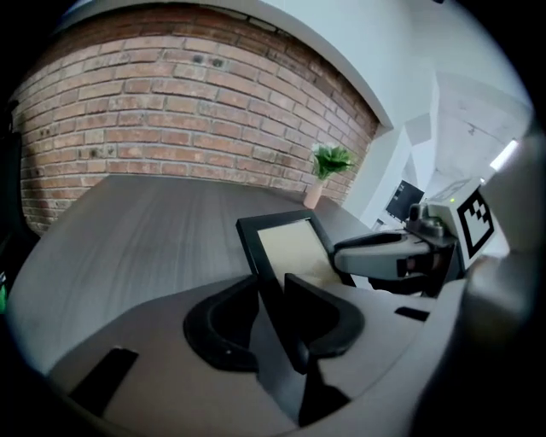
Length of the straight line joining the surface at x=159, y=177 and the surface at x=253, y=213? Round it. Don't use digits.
sixteen inches
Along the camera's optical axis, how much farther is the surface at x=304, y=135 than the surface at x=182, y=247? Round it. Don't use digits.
fourteen inches
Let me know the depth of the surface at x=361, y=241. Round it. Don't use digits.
six inches
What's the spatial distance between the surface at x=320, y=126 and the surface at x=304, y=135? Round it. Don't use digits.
four inches
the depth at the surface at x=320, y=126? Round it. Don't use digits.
twenty-two inches
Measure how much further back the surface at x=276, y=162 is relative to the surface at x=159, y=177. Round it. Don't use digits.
eight inches
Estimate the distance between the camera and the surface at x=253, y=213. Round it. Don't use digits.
fifteen inches
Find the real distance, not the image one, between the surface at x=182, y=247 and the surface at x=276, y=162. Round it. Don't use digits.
twenty-one inches
